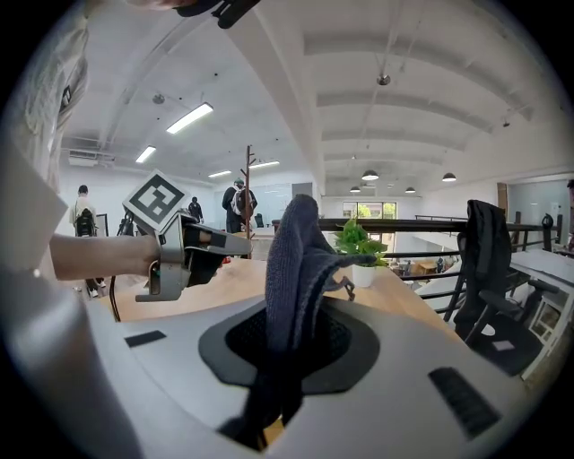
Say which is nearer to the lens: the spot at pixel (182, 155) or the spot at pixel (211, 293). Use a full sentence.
Of the spot at pixel (211, 293) and the spot at pixel (182, 155), the one nearer the lens is the spot at pixel (211, 293).
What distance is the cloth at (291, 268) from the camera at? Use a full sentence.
The distance from the camera to the cloth at (291, 268) is 0.08 meters.
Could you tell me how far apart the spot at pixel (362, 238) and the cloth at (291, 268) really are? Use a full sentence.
Going straight from the spot at pixel (362, 238) to the cloth at (291, 268) covers 0.52 meters.
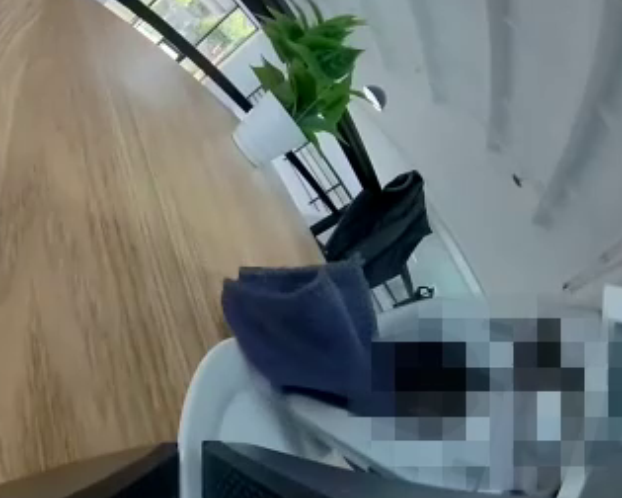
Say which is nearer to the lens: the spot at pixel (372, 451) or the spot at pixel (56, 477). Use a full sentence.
Of the spot at pixel (56, 477) and the spot at pixel (372, 451), the one nearer the lens is the spot at pixel (56, 477).
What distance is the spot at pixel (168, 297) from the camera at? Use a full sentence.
The distance from the camera to the spot at pixel (168, 297) is 0.13 meters.
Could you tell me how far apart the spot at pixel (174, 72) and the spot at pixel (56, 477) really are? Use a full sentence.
Going straight from the spot at pixel (174, 72) to the spot at pixel (56, 477) covers 0.55 meters.
